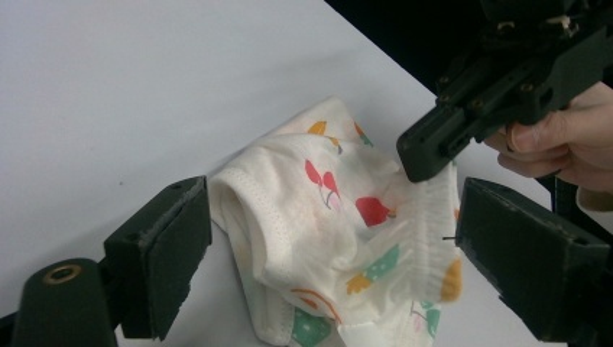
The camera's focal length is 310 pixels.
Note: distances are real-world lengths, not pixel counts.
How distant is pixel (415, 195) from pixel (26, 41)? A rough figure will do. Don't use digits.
Two hundred nine millimetres.
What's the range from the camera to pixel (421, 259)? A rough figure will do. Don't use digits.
One hundred forty-one millimetres.
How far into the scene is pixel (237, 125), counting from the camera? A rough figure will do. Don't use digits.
One hundred eighty-seven millimetres.
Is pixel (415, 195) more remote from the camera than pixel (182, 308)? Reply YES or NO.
YES.
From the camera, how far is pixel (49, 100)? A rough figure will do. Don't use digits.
One hundred thirty-eight millimetres.
